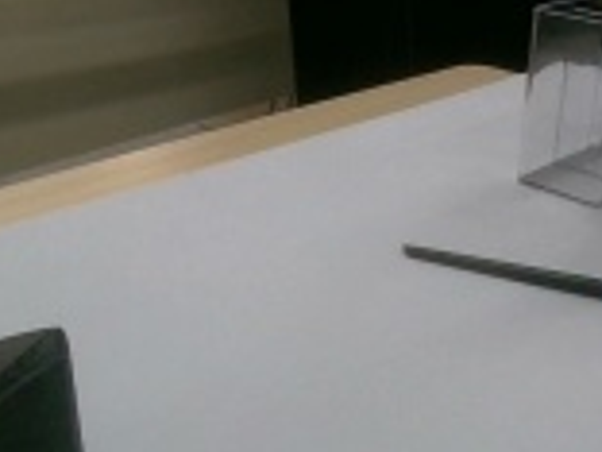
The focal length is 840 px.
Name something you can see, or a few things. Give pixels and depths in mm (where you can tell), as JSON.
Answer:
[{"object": "pencil", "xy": [561, 283], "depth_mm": 373}, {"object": "holder", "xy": [600, 102]}]

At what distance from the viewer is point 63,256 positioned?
1.360ft

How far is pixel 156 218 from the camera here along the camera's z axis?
1.485 feet

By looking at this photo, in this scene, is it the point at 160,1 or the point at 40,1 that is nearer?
the point at 40,1

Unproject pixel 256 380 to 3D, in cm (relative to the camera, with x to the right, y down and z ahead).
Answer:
(-1.6, 5.9, 31.9)

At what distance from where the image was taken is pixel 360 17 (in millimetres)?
1543

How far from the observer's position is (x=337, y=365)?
32.5 centimetres

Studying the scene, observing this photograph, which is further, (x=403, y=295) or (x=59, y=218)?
(x=59, y=218)

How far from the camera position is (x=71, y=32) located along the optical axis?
1.667 m

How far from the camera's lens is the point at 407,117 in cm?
60.0

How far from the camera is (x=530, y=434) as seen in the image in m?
0.283

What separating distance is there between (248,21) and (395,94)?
1.303 meters

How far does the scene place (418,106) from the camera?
0.624m

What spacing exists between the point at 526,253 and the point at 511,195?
7.4 cm

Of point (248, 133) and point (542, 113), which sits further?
point (248, 133)

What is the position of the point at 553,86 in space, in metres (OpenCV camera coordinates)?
(0.139, -0.076, 0.454)

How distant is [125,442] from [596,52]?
1.005ft

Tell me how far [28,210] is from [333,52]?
1.101 meters
